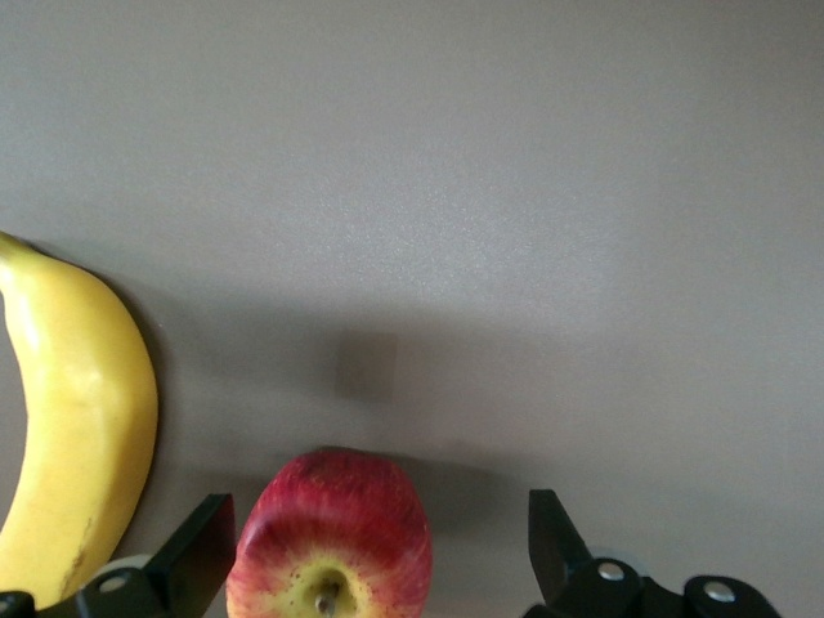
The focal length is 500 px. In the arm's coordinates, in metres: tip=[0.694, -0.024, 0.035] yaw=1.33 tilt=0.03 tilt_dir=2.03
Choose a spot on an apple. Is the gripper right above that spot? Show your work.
Apple: at (332, 533)
Spot straight below the gripper: (386, 487)
Error right in the image ≈ -0.017 m
Error up in the image ≈ -0.008 m
Image right, in the arm's axes = (cos(yaw), sin(yaw)) = (cos(1.33), sin(1.33)) = (0.238, 0.971)
Image up, in the arm's axes = (-sin(yaw), cos(yaw)) = (-0.971, 0.238)
Move = error right × image right + error up × image up = -0.017 × (0.238, 0.971) + (-0.008) × (-0.971, 0.238) = (0.004, -0.018) m
Target = tip + move = (0.694, -0.024) + (0.004, -0.018) = (0.698, -0.042) m
Length of the move = √(0.004² + (-0.018)²) = 0.018 m
Lined up (within 0.02 m)? 0.018 < 0.02, so yes
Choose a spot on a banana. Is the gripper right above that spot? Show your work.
Banana: at (71, 437)
Spot straight below the gripper: (386, 487)
Error right in the image ≈ -0.110 m
Error up in the image ≈ 0.021 m
Image right, in the arm's axes = (cos(yaw), sin(yaw)) = (cos(1.33), sin(1.33)) = (0.238, 0.971)
Image up, in the arm's axes = (-sin(yaw), cos(yaw)) = (-0.971, 0.238)
Move = error right × image right + error up × image up = -0.110 × (0.238, 0.971) + 0.021 × (-0.971, 0.238) = (-0.047, -0.102) m
Target = tip + move = (0.694, -0.024) + (-0.047, -0.102) = (0.647, -0.126) m
Length of the move = √((-0.047)² + (-0.102)²) = 0.112 m
Lined up (within 0.02 m)? 0.112 ≥ 0.02, so no
